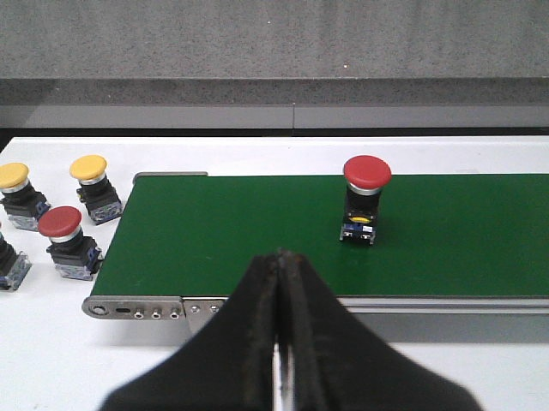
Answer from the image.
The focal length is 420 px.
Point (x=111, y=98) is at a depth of 58.0 cm.
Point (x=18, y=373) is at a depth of 36.2 cm.
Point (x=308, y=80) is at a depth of 55.0 cm.
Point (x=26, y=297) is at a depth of 41.9 cm.
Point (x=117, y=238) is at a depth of 38.7 cm.
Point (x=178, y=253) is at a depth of 37.2 cm.
